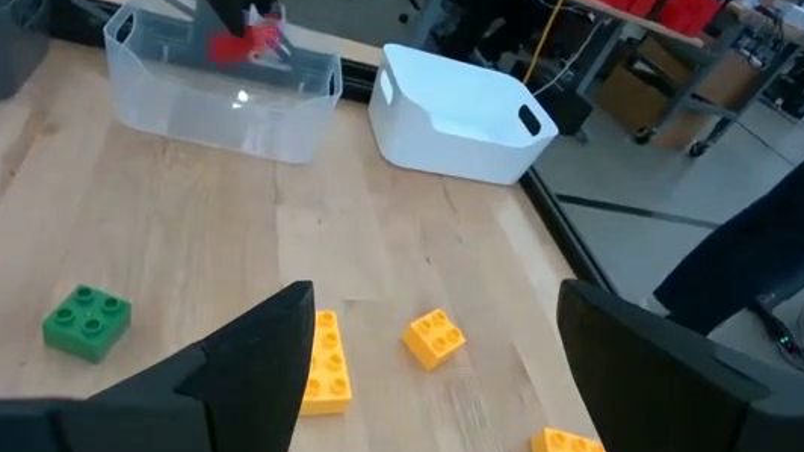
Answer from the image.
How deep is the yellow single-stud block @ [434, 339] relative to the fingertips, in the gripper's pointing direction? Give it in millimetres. approximately 180 millimetres
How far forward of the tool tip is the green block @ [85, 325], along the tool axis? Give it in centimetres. approximately 11.7 centimetres
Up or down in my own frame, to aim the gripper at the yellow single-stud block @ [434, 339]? down
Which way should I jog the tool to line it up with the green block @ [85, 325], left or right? left
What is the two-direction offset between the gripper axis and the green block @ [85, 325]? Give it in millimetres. 165 millimetres left, 84 millimetres down
